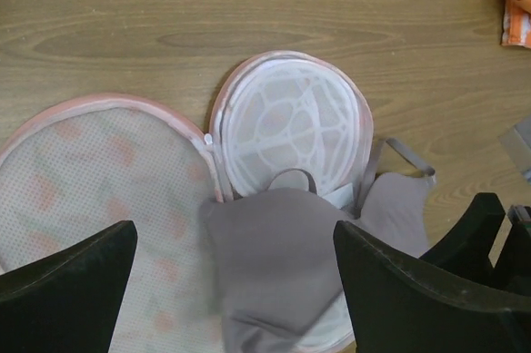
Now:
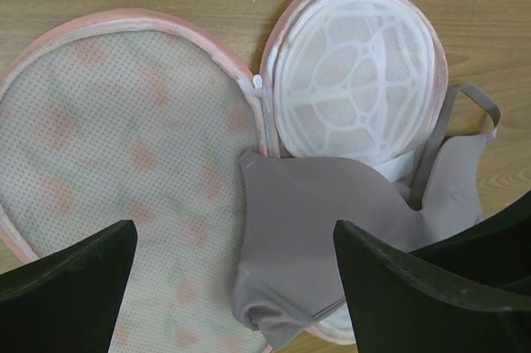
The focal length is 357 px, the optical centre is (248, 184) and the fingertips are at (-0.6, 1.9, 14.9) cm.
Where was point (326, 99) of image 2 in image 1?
[270, 146]
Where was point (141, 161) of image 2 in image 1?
[115, 212]
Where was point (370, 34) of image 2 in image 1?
[301, 91]
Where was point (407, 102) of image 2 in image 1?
[340, 142]
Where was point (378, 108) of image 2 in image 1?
[316, 149]
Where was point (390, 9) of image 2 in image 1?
[314, 72]
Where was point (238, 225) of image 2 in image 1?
[205, 260]
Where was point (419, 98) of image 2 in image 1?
[350, 139]
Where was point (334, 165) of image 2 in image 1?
[288, 196]
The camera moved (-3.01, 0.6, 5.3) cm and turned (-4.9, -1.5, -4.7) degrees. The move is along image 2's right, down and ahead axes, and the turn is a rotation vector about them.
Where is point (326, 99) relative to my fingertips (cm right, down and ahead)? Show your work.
Match in image 1: (270, 146)
Lens distortion: small
With the camera's turn undone = (270, 146) rotated by (4.9, 1.5, 4.7) degrees = (284, 117)
Disparity in x = 284 - 326 = -42 px
Pixels from centre = 284 - 248 = 36 px
Depth = (focal length * move right - pixels from centre * move ahead) / disparity = (357 * (-3.01) - 36 * 5.3) / (-42) = (-1074.57 - 190.8) / (-42) = -1265.37 / (-42) = 30.1 cm
Right of the camera = (x - centre x) * depth / focal length = (326 - 248) * 30.1 / 357 = 6.6 cm
Down from the camera = (y - centre y) * depth / focal length = (99 - 184) * 30.1 / 357 = -7.2 cm
Offset = (right, down, depth) - fingertips = (6.6, -7.2, 30.1) - (-0.6, 1.9, 14.9) = (7.2, -9.1, 15.2) cm
If I closed now, would that point be between the fingertips? no
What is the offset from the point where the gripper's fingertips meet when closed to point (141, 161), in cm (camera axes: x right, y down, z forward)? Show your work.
Match in image 1: (115, 212)
Lens distortion: small
With the camera's turn undone = (115, 212) rotated by (4.9, 1.5, 4.7) degrees = (125, 171)
Disparity in x = 125 - 141 = -16 px
Pixels from centre = 125 - 248 = -123 px
Depth = (focal length * move right - pixels from centre * move ahead) / disparity = (357 * (-3.01) - (-123) * 5.3) / (-16) = (-1074.57 - (-651.9)) / (-16) = -422.67 / (-16) = 26.4 cm
Right of the camera = (x - centre x) * depth / focal length = (141 - 248) * 26.4 / 357 = -7.9 cm
Down from the camera = (y - centre y) * depth / focal length = (161 - 184) * 26.4 / 357 = -1.7 cm
Offset = (right, down, depth) - fingertips = (-7.9, -1.7, 26.4) - (-0.6, 1.9, 14.9) = (-7.3, -3.6, 11.5) cm
If I closed now, would that point be between the fingertips? no
